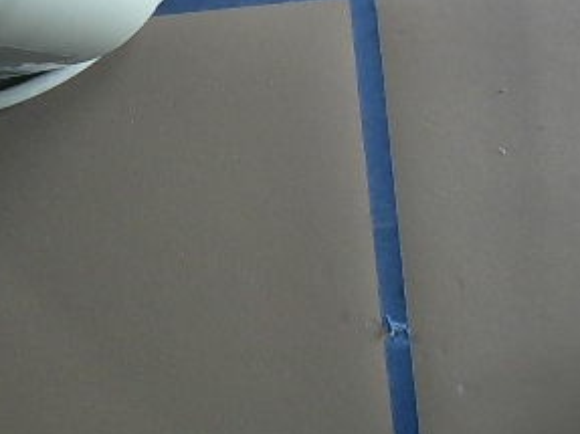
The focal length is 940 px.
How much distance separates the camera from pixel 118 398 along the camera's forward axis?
1.204 feet

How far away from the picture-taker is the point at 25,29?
0.227 metres

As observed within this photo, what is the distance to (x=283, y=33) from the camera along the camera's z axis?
0.348m

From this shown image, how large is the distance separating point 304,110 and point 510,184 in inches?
3.26

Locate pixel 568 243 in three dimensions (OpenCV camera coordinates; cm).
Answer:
(10.6, 1.0, 35.3)

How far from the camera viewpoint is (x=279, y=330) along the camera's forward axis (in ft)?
1.187

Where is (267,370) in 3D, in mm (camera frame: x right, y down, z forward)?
(-8, 58, 364)

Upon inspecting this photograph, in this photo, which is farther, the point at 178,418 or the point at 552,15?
the point at 178,418

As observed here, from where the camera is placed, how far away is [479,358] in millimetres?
360

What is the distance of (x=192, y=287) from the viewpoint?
36.1 cm

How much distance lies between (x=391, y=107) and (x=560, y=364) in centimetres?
11.8

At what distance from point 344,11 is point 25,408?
0.635 feet

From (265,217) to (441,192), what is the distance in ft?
0.220

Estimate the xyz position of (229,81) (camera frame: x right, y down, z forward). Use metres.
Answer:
(-0.023, -0.051, 0.351)

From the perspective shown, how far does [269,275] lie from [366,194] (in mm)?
48

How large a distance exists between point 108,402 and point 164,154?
0.320 ft

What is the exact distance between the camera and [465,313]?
14.10 inches

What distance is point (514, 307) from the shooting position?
0.357 metres

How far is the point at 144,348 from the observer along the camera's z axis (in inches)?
14.35
